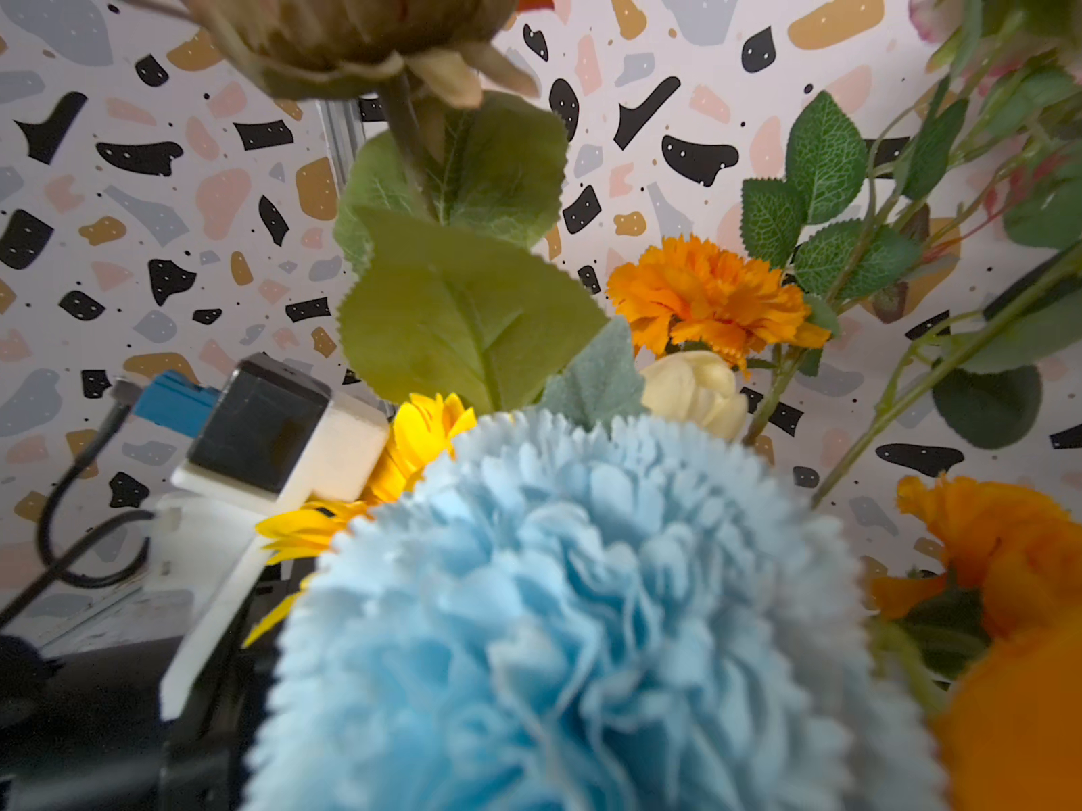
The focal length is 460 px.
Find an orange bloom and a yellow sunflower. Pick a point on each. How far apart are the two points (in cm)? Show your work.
Orange bloom: pixel (689, 294), depth ≈ 15.3 cm
Yellow sunflower: pixel (428, 424), depth ≈ 13.3 cm
Gap in the image plane ≈ 9.1 cm
Depth gap = 15.3 - 13.3 = 2.0 cm
Distance = √(gap in the image plane² + depth gap²) = √(9.1² + 2.0²) = 9.3 cm
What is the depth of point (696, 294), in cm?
15.2
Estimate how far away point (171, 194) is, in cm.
44.7
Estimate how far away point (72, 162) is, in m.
0.392
